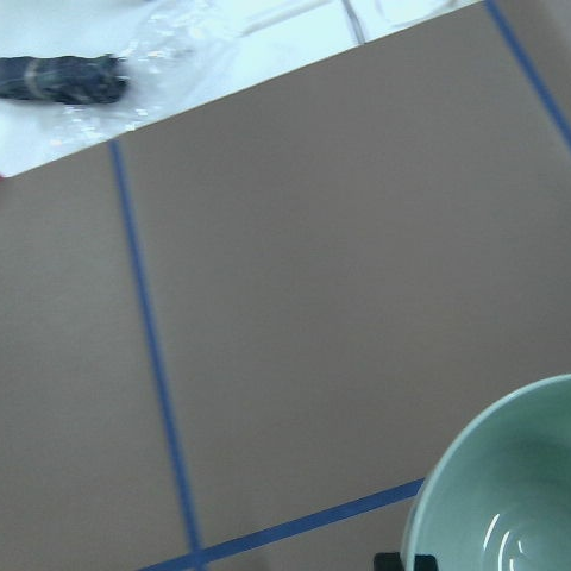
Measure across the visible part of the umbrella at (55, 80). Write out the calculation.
True size ~ 5.2 cm
Edges: (55, 57), (56, 101)
Size in pixels = sqrt((56 - 55)**2 + (101 - 57)**2) = 44 px
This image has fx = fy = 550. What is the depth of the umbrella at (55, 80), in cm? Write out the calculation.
Depth = focal length * true size / size in pixels = 550 * 5.2 / 44 = 65.0 cm
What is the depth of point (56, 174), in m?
0.551
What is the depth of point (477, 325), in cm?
43.2
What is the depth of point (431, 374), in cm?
42.5
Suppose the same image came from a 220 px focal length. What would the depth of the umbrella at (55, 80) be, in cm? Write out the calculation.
Depth = focal length * true size / size in pixels = 220 * 5.2 / 44 = 26.0 cm
